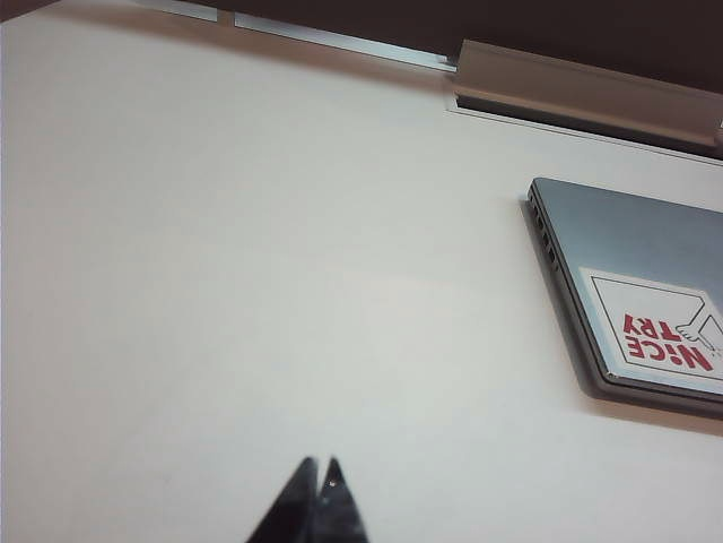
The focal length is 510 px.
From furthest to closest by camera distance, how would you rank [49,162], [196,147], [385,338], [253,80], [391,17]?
[391,17]
[253,80]
[196,147]
[49,162]
[385,338]

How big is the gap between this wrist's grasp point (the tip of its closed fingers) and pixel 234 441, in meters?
0.14

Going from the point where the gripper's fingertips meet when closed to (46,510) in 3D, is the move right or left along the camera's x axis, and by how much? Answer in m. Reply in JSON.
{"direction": "left", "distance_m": 0.111}

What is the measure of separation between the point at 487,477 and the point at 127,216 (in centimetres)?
27.1

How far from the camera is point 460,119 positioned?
60.6 cm

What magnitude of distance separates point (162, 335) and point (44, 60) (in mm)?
421

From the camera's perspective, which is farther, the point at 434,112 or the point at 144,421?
the point at 434,112

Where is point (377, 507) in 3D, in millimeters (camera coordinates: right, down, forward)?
(3, 97, 214)

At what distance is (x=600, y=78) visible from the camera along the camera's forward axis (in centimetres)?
69.4

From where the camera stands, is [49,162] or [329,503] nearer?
[329,503]

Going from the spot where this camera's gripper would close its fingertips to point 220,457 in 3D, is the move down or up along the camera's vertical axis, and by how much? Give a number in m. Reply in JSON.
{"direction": "down", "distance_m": 0.041}

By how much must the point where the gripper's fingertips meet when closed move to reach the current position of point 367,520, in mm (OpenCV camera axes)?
(8, 63, 114)

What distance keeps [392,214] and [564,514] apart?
0.24 metres

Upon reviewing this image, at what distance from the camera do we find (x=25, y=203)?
0.33 metres

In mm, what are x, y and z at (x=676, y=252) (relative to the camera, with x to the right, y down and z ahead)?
(232, -15, 393)

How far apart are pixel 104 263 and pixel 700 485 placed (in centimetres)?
33.9

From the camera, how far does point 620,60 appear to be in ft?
2.31

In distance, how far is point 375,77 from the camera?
2.208 feet

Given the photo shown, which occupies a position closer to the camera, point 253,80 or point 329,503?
point 329,503

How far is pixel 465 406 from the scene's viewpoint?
264 mm

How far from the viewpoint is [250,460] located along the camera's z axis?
22.0 centimetres

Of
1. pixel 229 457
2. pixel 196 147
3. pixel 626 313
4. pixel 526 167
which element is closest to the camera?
pixel 229 457

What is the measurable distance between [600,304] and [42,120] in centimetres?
44.9

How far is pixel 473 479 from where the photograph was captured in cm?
23.2

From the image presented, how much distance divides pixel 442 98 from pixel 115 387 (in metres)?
0.54

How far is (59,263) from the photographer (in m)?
0.29

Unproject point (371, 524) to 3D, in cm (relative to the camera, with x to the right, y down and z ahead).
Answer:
(0.0, 10.1, 20.8)
